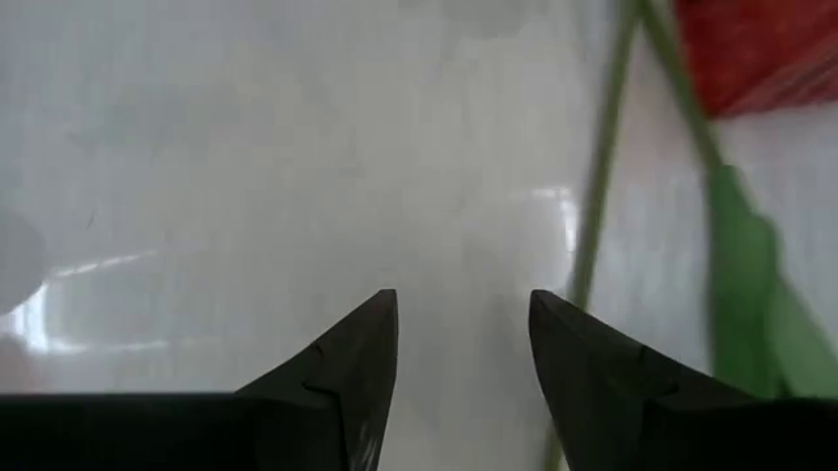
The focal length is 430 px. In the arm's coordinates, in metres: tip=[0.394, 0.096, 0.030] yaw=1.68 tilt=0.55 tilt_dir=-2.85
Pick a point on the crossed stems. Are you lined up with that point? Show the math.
Crossed stems: at (596, 196)
Going straight down, the gripper lands at: (467, 312)
Gap right in the image: about 0.042 m
Gap up in the image: about 0.037 m
Image right, in the arm's axes = (cos(yaw), sin(yaw)) = (cos(1.68), sin(1.68)) = (-0.109, 0.994)
Image up, in the arm's axes = (-sin(yaw), cos(yaw)) = (-0.994, -0.109)
Move = gap right * image right + gap up * image up = 0.042 * (-0.109, 0.994) + 0.037 * (-0.994, -0.109) = (-0.041, 0.038) m
Target = tip + move = (0.394, 0.096) + (-0.041, 0.038) = (0.353, 0.134) m
Length of the move = sqrt((-0.041)^2 + 0.038^2) = 0.056 m
Lined up (within 0.02 m)? 0.056 >= 0.02, so no
